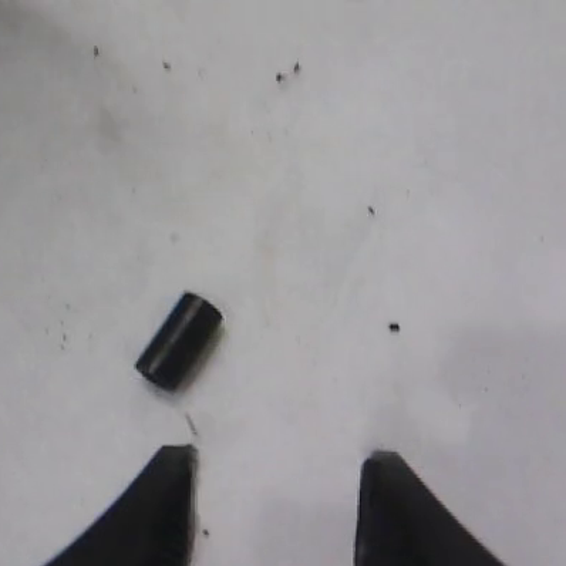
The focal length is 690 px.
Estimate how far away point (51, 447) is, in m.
0.254
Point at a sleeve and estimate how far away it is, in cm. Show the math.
Location: (178, 340)
Opposite edges: (154, 383), (210, 301)
Span in the image = √((210 - 154)² + (383 - 301)²) = 99 px
Actual span ≈ 3.7 cm
Depth = focal length × actual span / span in the image = 690 × 3.7 / 99 = 25.8 cm
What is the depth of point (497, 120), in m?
0.301
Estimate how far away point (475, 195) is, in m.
0.291
